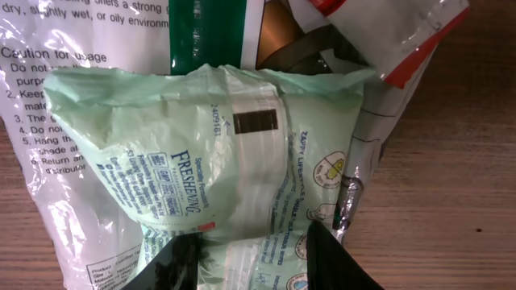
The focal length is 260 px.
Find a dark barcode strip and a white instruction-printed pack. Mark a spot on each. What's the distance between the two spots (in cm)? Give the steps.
Dark barcode strip: at (254, 122), depth ≈ 6.3 cm
White instruction-printed pack: at (34, 138), depth ≈ 7.9 cm
Gap in the image plane ≈ 6.7 cm
Depth gap = 7.9 - 6.3 = 1.6 cm
Straight-line distance = sqrt(gap in the image plane^2 + depth gap^2) = sqrt(6.7^2 + 1.6^2) = 6.9 cm
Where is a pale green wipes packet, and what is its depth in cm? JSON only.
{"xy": [201, 153], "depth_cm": 6.2}
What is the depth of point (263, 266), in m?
0.101
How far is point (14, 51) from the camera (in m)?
0.069
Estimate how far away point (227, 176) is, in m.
0.067
